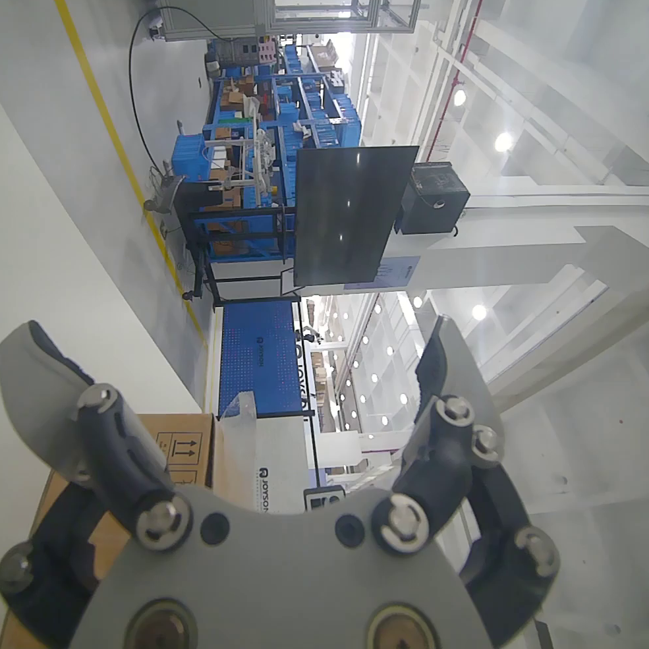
The camera sees the box located at x=184, y=438 at a depth of 0.31 m.
The span of the blue board located at x=257, y=338 from edge to edge is 0.86 m.
In the real scene, the box located at x=184, y=438 and the blue board located at x=257, y=338 are separated by 3.47 m, point to point.
